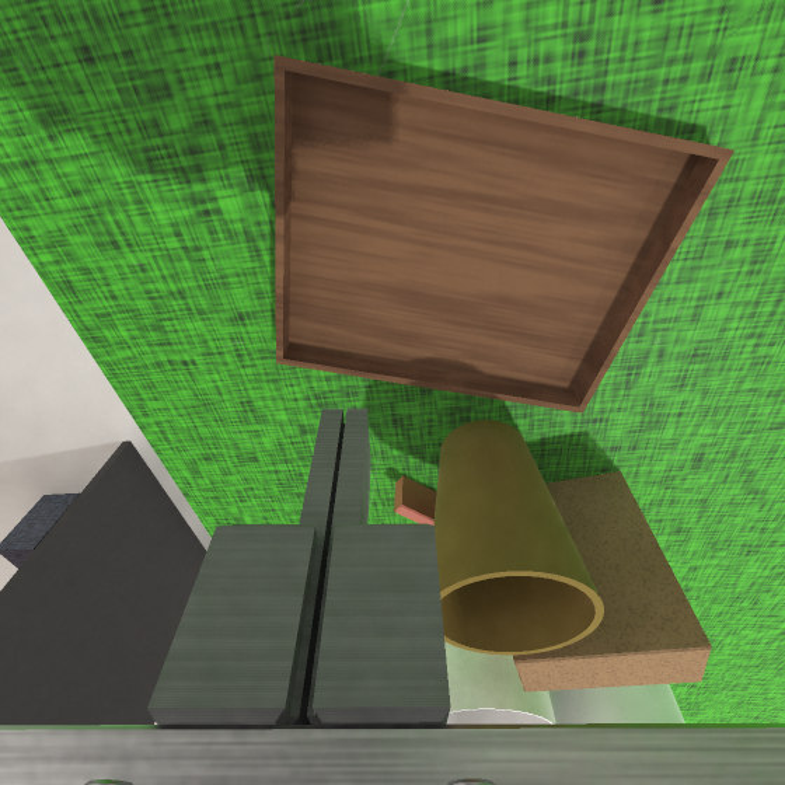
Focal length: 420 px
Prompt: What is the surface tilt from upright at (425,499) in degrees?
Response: 0 degrees

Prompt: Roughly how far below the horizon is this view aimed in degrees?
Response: 53 degrees

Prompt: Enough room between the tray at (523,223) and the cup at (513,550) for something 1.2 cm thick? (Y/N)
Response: Y

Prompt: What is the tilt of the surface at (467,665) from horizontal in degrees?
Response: 86 degrees

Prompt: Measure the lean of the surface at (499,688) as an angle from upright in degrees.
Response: 2 degrees

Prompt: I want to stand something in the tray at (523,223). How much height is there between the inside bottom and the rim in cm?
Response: 1.0 cm

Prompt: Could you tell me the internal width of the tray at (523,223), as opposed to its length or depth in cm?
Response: 10.0 cm

